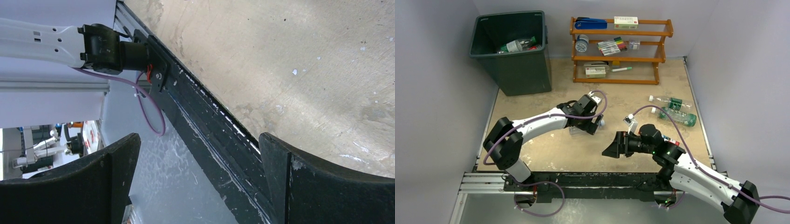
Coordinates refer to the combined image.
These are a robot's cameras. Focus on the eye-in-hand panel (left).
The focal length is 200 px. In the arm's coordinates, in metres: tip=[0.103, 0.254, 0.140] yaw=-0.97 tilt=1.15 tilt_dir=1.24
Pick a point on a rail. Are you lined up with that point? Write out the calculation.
Rail: pixel (205, 126)
Spot straight below the gripper: (291, 123)
Error right in the picture ≈ -0.146 m
Error up in the picture ≈ -0.018 m
Picture right, in the arm's axes = (cos(yaw), sin(yaw)) = (cos(-0.97), sin(-0.97)) = (0.565, -0.825)
Picture up, in the arm's axes = (-sin(yaw), cos(yaw)) = (0.825, 0.565)
Move = error right × picture right + error up × picture up = -0.146 × (0.565, -0.825) + (-0.018) × (0.825, 0.565) = (-0.097, 0.110) m
Goal = tip + move = (0.103, 0.254) + (-0.097, 0.110) = (0.006, 0.364) m
Distance to move = √((-0.097)² + 0.110²) = 0.147 m
Lined up (within 0.02 m)? 0.147 ≥ 0.02, so no
